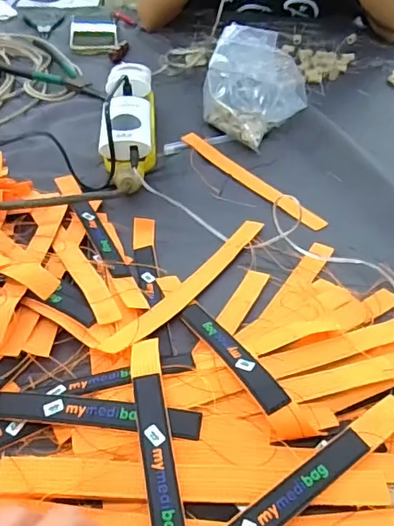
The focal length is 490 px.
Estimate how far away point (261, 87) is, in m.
0.527
